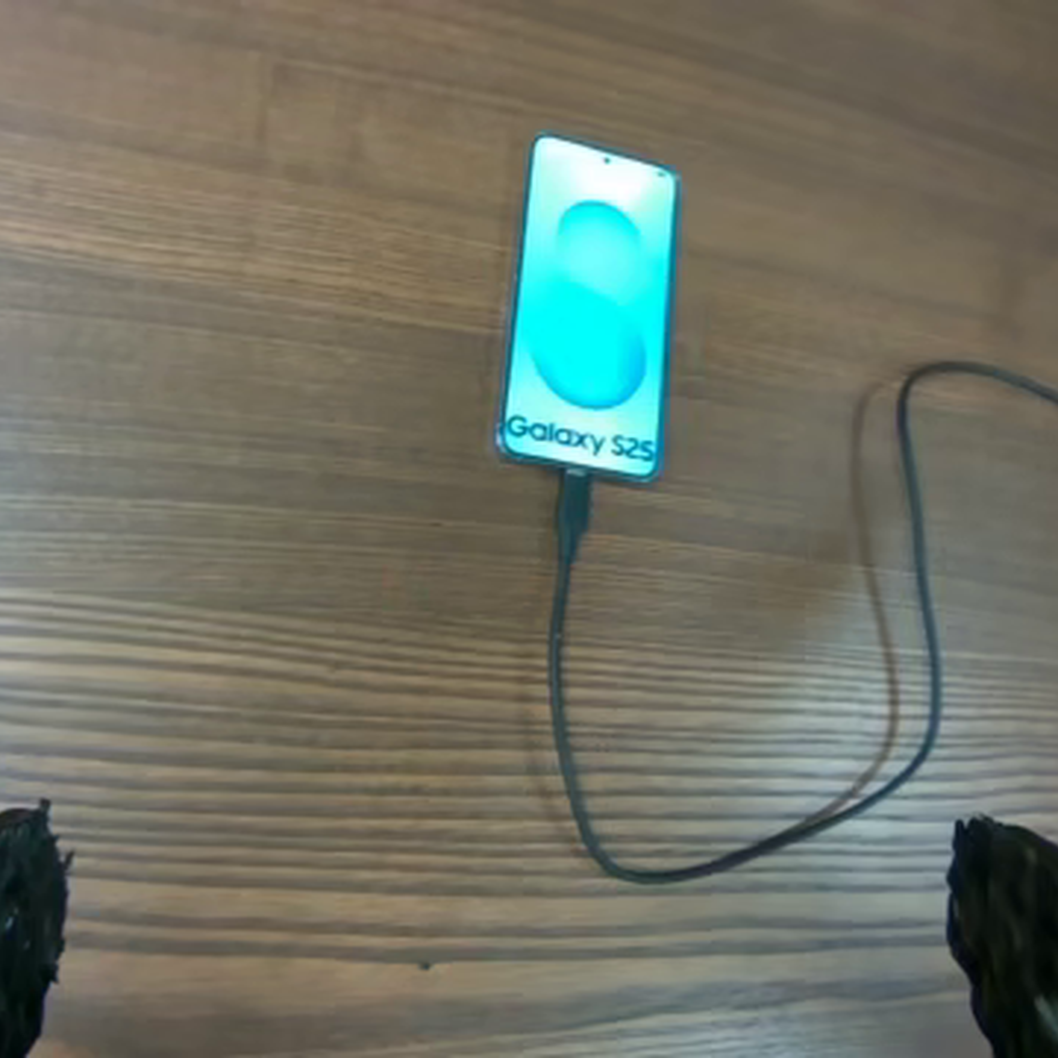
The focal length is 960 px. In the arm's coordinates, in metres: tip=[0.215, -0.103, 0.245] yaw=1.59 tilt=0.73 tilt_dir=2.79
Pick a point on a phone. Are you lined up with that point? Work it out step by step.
Phone: pixel (592, 312)
Spot straight below the gripper: (288, 772)
Gap right in the image ≈ 0.112 m
Gap up in the image ≈ 0.188 m
Image right, in the arm's axes = (cos(yaw), sin(yaw)) = (cos(1.59), sin(1.59)) = (-0.019, 1.000)
Image up, in the arm's axes = (-sin(yaw), cos(yaw)) = (-1.000, -0.019)
Move = gap right × image right + gap up × image up = 0.112 × (-0.019, 1.000) + 0.188 × (-1.000, -0.019) = (-0.190, 0.108) m
Goal = tip + move = (0.215, -0.103) + (-0.190, 0.108) = (0.025, 0.005) m
Distance to move = √((-0.190)² + 0.108²) = 0.219 m
Lined up (within 0.02 m)? 0.219 ≥ 0.02, so no
